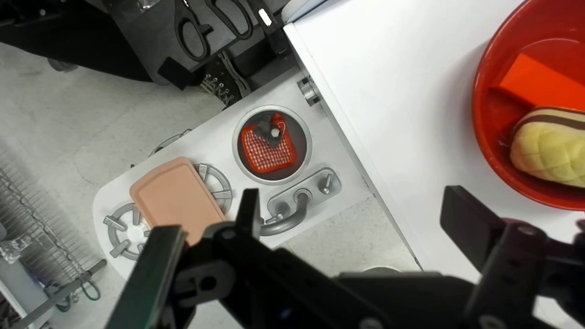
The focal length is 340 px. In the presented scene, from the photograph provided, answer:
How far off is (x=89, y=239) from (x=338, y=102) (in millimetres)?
1305

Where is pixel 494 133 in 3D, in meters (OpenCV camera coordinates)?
(0.164, -0.025, 0.272)

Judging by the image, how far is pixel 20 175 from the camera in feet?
4.056

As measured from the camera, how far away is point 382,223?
1125mm

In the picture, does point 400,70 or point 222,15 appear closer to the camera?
point 400,70

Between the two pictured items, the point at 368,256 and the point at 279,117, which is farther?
the point at 368,256

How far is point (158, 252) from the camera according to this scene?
10.3cm

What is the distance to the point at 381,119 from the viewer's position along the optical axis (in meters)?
0.287

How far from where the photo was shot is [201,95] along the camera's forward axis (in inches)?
44.85

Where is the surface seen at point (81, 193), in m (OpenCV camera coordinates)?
(-0.769, 0.106, 1.229)

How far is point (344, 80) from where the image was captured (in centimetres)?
28.4

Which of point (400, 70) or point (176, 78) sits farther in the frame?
point (176, 78)

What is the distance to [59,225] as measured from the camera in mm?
1212

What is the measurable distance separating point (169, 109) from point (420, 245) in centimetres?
103.9

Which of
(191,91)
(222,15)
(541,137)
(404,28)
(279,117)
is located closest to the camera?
(541,137)

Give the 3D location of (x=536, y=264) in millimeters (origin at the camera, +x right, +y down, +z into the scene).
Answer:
(66, 27, 91)

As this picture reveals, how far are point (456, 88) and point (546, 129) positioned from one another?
0.072 metres

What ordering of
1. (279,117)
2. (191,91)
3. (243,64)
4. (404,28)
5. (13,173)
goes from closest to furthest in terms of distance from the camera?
(404,28), (279,117), (243,64), (191,91), (13,173)

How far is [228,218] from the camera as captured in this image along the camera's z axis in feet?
2.325

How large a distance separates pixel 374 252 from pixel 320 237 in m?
0.190

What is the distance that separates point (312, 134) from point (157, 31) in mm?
334

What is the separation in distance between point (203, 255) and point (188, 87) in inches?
43.72

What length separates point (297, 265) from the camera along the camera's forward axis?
0.091m
